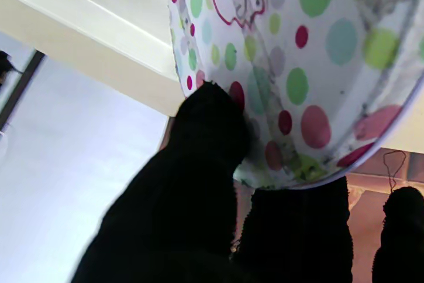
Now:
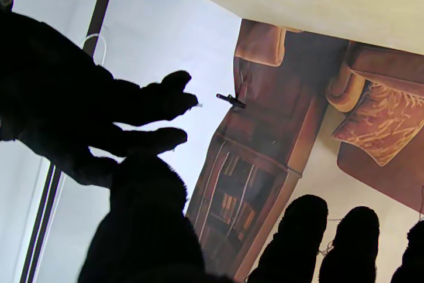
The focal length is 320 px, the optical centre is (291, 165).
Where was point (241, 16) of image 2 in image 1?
[167, 115]
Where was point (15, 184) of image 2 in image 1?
out of view
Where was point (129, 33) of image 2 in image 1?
[40, 131]
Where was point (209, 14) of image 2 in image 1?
[134, 114]
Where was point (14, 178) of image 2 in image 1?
out of view
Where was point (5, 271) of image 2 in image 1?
out of view
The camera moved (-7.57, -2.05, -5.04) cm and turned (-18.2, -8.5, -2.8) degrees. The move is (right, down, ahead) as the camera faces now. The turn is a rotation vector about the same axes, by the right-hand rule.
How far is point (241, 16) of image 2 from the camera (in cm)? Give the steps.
Same point in image 1: (167, 115)
Lens distortion: small
Corrected for the turn = (167, 115) rotated by (18.2, 8.5, 2.8) degrees = (214, 1)
Parallax in x = 214 - 241 = -27 px
Pixels from centre = 214 - 291 = -77 px
Depth = (focal length × move right - pixels from centre × move ahead) / parallax = (320 × (-7.57) - (-77) × (-5.04)) / (-27) = (-2422.4 - 388.08) / (-27) = -2810.48 / (-27) = 104.1 cm
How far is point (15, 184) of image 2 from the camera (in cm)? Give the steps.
Same point in image 1: out of view, so can't triangulate
Depth by eye ≈ 94.6 cm
